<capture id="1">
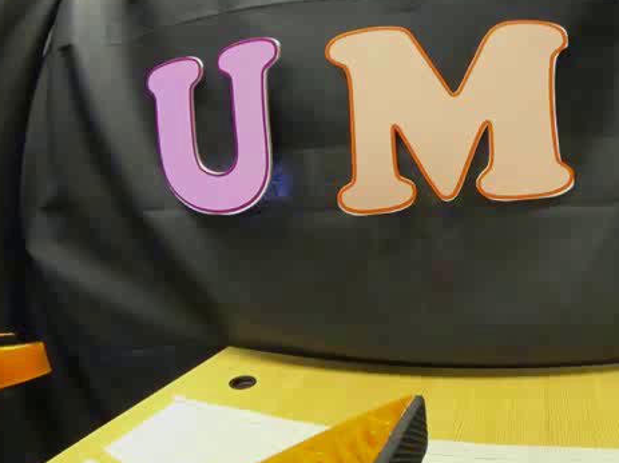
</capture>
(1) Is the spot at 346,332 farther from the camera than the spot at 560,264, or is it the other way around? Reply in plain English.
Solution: Comparing the spot at 560,264 and the spot at 346,332, the more distant object is the spot at 346,332.
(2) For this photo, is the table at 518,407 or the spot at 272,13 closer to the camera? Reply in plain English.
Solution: Of the table at 518,407 and the spot at 272,13, the camera is closer to the table at 518,407.
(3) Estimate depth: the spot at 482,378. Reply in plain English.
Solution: The picture puts the spot at 482,378 at a depth of 63.8 cm.
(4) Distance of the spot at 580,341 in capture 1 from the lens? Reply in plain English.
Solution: The estimated depth of the spot at 580,341 in capture 1 from the camera is 57.9 cm.
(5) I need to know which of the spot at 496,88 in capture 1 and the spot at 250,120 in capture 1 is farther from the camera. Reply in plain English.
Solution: In terms of distance to the camera, between the spot at 496,88 in capture 1 and the spot at 250,120 in capture 1 the larger belongs to the spot at 250,120 in capture 1.
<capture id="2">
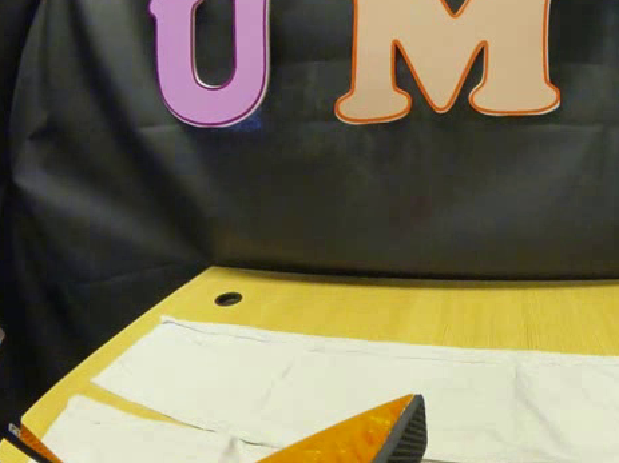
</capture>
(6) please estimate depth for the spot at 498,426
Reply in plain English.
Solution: The distance from the camera to the spot at 498,426 comes out to 37.9 cm.
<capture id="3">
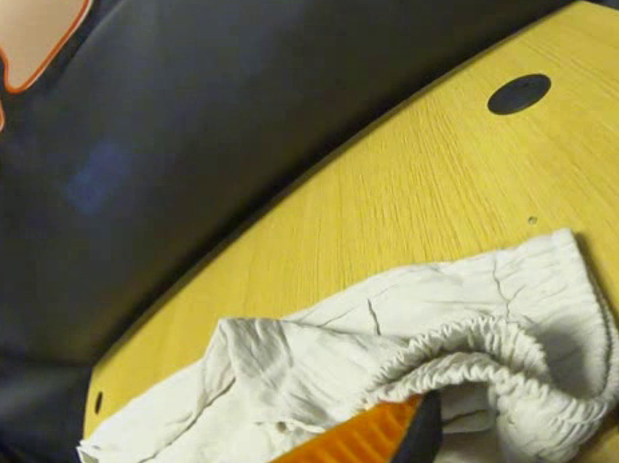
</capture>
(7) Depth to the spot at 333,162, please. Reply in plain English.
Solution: By my estimate, the spot at 333,162 is 46.0 cm from the camera.
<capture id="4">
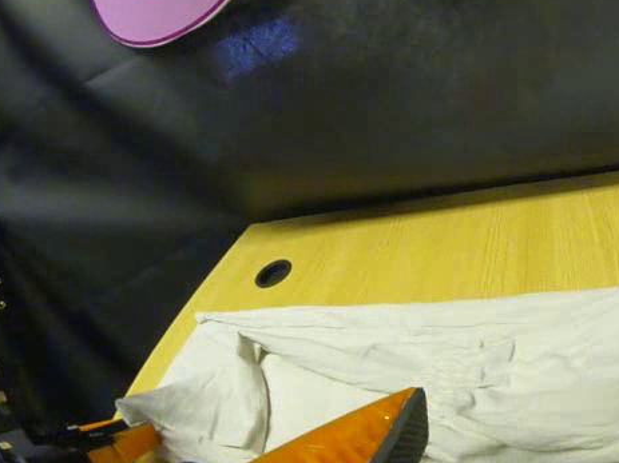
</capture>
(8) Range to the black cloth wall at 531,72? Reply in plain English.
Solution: The camera depth at the black cloth wall at 531,72 is 35.8 cm.
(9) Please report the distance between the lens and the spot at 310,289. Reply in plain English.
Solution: The range from the camera to the spot at 310,289 is 48.6 cm.
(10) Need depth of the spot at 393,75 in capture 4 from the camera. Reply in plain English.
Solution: By my estimate, the spot at 393,75 in capture 4 is 42.2 cm from the camera.
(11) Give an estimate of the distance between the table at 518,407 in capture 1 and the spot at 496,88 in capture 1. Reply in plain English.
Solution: The distance of the table at 518,407 in capture 1 from the spot at 496,88 in capture 1 is about 54.7 cm.
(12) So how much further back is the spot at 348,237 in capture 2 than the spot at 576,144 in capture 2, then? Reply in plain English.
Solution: The extra depth of the spot at 348,237 in capture 2 over the spot at 576,144 in capture 2 is 20.1 cm.
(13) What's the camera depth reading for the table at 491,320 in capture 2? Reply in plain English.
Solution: The camera is separated from the table at 491,320 in capture 2 by 59.6 cm.
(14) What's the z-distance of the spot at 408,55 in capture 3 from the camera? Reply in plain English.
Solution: The depth of the spot at 408,55 in capture 3 is 41.3 cm.
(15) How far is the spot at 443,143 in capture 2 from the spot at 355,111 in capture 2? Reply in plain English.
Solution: The vector from the spot at 443,143 in capture 2 to the spot at 355,111 in capture 2 has a length of 15.8 cm.
